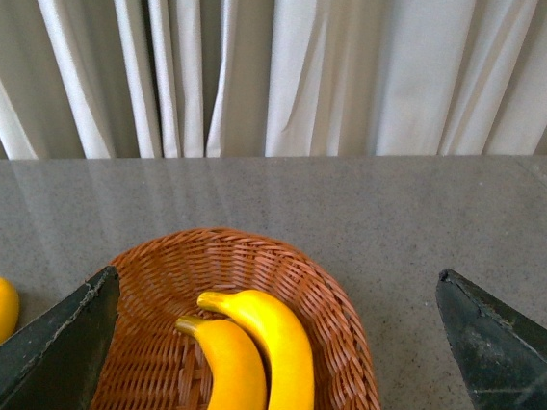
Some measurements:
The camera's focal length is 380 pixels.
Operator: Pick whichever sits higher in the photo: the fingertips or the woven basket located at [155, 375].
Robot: the fingertips
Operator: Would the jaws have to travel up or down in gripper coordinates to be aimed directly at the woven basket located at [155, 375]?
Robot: down
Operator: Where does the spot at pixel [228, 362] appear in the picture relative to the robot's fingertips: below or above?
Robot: below
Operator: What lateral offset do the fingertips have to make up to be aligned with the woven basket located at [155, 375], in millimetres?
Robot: 82 left
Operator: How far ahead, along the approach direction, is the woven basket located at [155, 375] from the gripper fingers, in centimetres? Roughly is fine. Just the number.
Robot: 12
